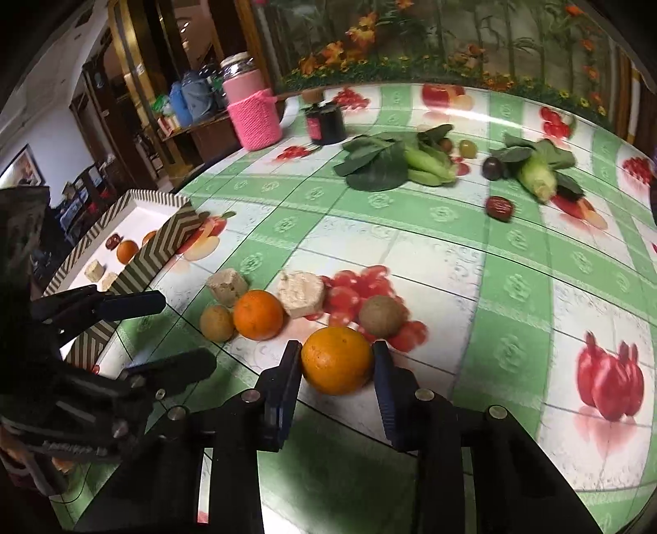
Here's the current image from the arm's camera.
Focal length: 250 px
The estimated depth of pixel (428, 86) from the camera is 304 mm.
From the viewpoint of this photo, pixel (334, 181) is 253 mm away.
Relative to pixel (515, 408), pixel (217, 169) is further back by 274 mm.
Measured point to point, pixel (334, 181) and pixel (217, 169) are 245 mm apart.
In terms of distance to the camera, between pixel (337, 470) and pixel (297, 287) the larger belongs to pixel (297, 287).
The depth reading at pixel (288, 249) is 196 mm.
